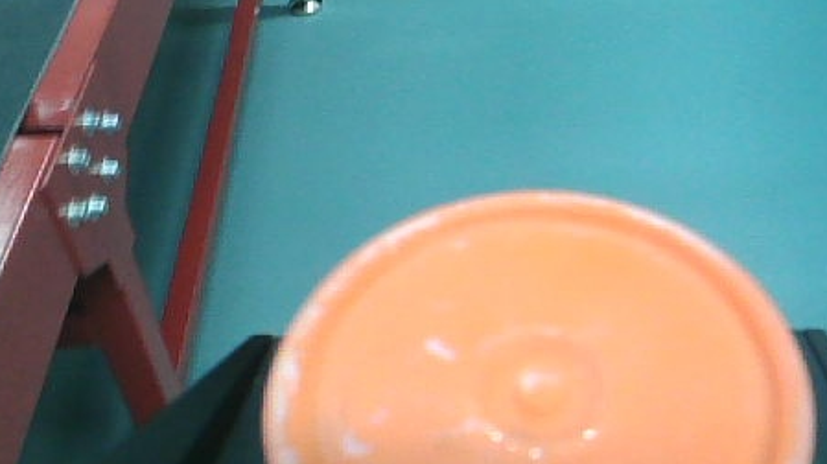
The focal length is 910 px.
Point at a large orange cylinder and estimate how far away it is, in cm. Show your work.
Position in the image: (540, 393)
Edges: (266, 403), (813, 403)
Apparent size = 813 − 266 = 547 px
Real size ≈ 5.2 cm
Distance = focal length × real size / apparent size = 910 × 5.2 / 547 = 8.7 cm
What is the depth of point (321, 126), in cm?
176.9
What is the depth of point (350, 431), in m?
0.085
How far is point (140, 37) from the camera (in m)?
0.844
